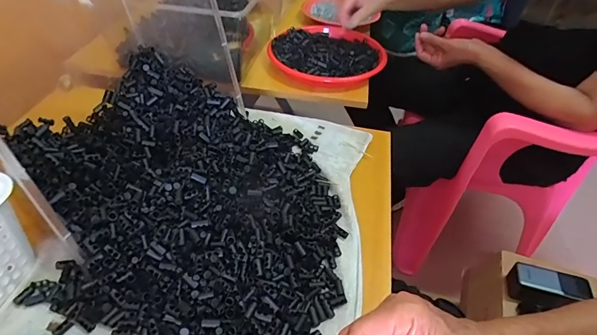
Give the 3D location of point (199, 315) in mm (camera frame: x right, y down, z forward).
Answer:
(-97, 145, 381)

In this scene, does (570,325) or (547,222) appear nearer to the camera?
(570,325)

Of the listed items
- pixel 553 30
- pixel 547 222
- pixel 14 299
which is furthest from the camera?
pixel 547 222

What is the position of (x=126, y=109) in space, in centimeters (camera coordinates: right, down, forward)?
(-23.8, -8.1, 53.5)

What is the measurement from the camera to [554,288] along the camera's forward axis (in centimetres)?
69.7

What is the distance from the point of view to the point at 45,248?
1.398 ft

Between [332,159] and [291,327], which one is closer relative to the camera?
[291,327]

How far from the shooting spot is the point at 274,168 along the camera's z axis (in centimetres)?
52.4

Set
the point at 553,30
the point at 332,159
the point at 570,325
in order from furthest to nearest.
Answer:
the point at 553,30 → the point at 332,159 → the point at 570,325

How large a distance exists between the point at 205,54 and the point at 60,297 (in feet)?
1.664

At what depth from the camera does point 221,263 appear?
400 mm

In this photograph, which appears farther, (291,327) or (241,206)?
(241,206)

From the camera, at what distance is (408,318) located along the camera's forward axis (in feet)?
0.942

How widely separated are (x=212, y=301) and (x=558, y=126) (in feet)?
2.244

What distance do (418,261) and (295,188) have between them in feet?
1.966

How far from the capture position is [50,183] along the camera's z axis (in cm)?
41.0

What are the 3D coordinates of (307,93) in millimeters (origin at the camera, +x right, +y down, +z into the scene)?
(16, -138, 717)

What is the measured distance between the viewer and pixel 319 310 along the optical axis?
405 mm

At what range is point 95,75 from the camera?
0.698m

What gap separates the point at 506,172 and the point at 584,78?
8.68 inches

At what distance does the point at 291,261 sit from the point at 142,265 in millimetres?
160

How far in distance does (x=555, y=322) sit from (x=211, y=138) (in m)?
0.417

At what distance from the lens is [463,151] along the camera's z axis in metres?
0.778
